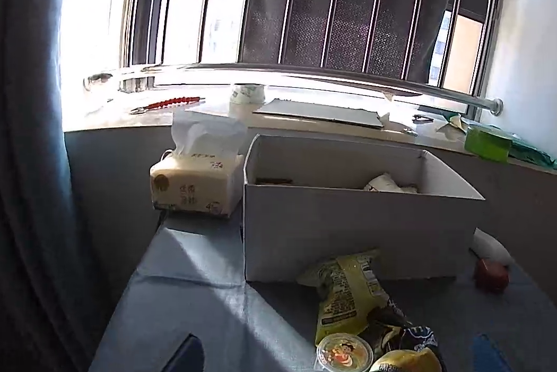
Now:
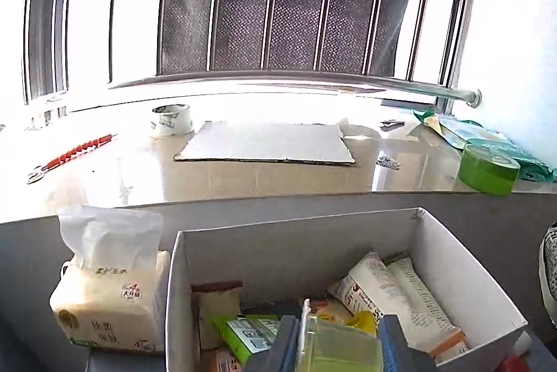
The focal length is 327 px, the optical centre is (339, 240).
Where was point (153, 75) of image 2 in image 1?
[234, 61]
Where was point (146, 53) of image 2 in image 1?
[231, 45]
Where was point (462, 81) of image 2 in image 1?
[489, 95]
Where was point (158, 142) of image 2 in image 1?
[238, 106]
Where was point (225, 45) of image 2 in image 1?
[294, 47]
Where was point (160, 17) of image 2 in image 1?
[244, 19]
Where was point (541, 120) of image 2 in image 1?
[547, 120]
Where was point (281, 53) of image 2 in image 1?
[337, 57]
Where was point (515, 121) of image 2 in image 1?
[528, 124]
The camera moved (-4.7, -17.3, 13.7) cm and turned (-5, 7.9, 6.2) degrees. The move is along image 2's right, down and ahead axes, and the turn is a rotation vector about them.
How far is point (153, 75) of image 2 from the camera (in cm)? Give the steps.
Same point in image 1: (234, 61)
Lens distortion: too large to triangulate
Depth: about 59.1 cm
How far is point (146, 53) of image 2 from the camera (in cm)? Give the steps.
Same point in image 1: (231, 45)
Lens distortion: too large to triangulate
Depth: about 55.6 cm
